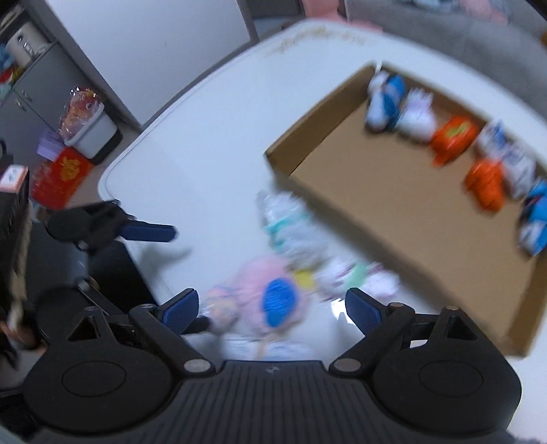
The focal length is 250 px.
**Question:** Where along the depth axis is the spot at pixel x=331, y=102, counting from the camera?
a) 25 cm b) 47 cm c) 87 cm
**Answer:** a) 25 cm

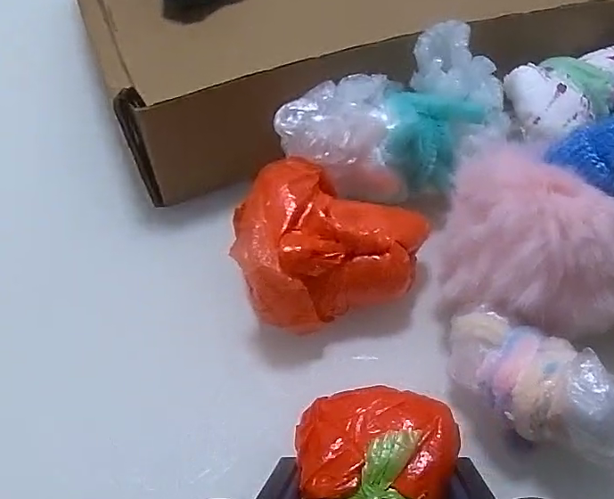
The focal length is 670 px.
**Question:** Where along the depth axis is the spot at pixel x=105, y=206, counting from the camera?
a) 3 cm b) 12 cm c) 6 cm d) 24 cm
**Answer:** d) 24 cm

